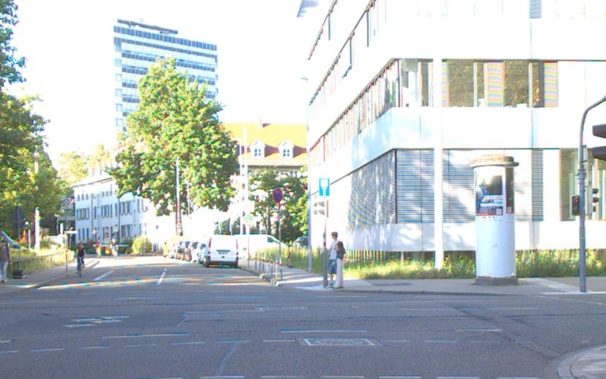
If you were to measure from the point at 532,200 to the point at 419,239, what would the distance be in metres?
5.36

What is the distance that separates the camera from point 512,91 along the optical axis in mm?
53179

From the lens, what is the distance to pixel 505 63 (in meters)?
52.4

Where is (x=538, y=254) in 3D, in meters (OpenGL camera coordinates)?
(8.82, -2.29, -40.02)

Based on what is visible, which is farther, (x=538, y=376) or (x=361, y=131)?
(x=361, y=131)

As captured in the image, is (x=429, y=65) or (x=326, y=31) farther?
(x=326, y=31)

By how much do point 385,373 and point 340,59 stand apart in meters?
57.7

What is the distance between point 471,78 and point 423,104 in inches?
238

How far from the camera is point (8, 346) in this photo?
688 inches

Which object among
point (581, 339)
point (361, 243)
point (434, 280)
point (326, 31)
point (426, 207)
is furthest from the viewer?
point (326, 31)

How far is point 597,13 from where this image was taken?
48.0 meters

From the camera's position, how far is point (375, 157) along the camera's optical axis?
52867 millimetres

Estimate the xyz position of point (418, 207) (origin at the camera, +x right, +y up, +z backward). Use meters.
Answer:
(5.08, -0.76, -47.07)

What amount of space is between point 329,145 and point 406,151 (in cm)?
3005

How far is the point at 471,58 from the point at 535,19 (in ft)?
11.2

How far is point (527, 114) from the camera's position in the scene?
4745 centimetres

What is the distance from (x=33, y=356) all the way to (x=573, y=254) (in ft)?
94.0

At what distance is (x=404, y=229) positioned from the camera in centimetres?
4681

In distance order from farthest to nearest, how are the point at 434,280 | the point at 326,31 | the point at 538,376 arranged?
the point at 326,31
the point at 434,280
the point at 538,376

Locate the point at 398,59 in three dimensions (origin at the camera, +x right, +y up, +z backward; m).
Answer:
(4.18, 5.41, -47.38)

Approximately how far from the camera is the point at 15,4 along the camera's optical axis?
36336 millimetres

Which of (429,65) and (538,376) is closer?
(538,376)

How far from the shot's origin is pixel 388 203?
4920 centimetres
